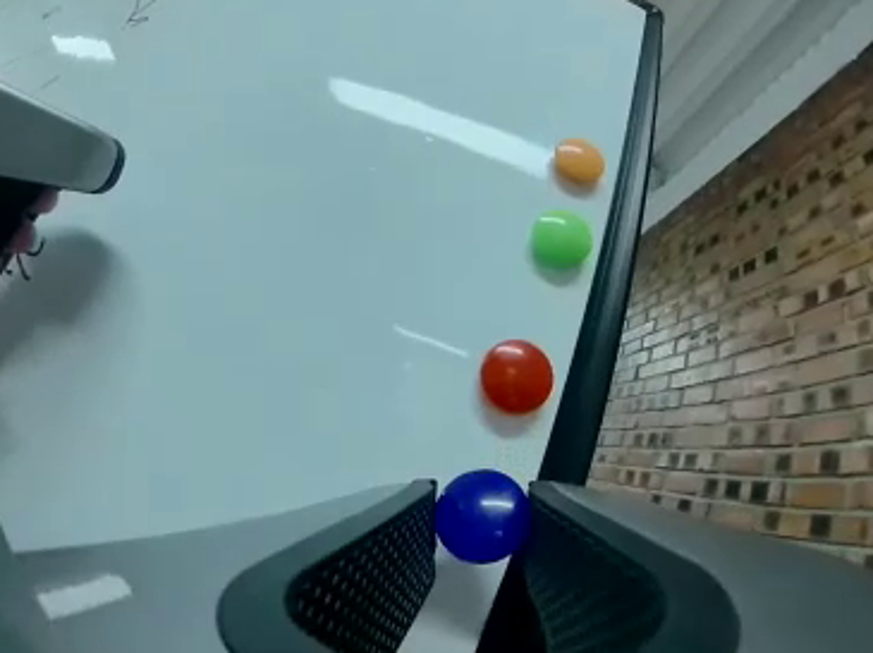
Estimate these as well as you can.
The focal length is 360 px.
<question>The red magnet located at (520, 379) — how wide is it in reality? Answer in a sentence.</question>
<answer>It's about 29 millimetres across.</answer>
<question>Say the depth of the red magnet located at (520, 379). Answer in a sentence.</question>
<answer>That's 137 millimetres.</answer>
